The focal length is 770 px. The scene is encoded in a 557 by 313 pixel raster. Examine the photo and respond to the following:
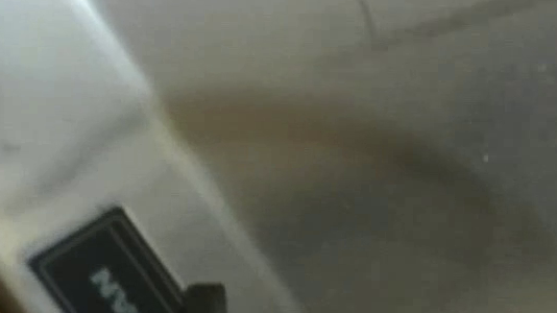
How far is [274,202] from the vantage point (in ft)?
0.644

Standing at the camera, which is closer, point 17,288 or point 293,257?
point 17,288

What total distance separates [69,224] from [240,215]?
4.9 centimetres

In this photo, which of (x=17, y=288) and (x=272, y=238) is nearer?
(x=17, y=288)

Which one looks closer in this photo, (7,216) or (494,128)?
(7,216)

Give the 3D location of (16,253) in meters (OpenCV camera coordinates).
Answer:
(-0.052, 0.019, 0.153)

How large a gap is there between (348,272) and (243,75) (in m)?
0.057

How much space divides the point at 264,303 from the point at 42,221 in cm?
6.2

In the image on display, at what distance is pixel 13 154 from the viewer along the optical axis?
0.163m

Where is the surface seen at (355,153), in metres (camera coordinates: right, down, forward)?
(0.019, 0.000, 0.191)

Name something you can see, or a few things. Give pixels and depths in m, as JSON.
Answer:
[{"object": "black label strip", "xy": [90, 281], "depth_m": 0.161}]

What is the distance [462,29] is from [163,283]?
0.091 metres

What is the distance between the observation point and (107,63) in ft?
0.628

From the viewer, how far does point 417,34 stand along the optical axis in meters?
0.185

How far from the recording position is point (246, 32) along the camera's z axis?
19.1 centimetres

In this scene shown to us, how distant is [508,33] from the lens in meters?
0.181

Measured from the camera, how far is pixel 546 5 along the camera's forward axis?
17.9 cm

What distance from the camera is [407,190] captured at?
0.625ft
